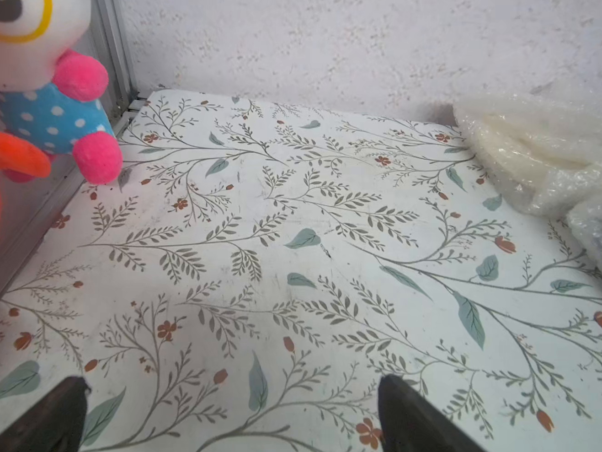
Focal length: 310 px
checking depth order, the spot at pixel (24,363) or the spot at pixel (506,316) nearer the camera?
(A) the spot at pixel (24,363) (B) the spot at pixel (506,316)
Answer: (A) the spot at pixel (24,363)
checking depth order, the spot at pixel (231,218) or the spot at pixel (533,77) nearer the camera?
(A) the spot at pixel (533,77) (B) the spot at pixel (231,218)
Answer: (B) the spot at pixel (231,218)
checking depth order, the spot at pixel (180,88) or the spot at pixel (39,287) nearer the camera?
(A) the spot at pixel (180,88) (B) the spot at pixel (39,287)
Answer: (B) the spot at pixel (39,287)
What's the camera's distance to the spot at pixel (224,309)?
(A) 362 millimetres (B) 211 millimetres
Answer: (B) 211 millimetres
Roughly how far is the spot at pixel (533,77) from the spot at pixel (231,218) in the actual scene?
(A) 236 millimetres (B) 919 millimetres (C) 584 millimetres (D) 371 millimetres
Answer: (D) 371 millimetres
